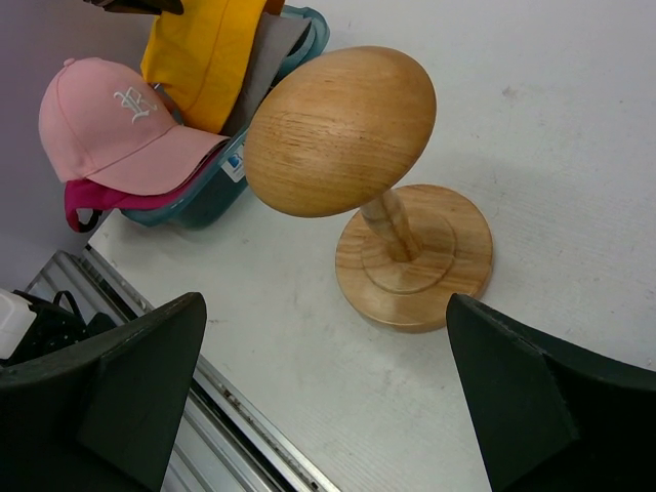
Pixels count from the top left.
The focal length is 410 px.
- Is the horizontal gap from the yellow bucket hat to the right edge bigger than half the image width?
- Yes
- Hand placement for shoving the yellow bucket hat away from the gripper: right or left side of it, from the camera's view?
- Right
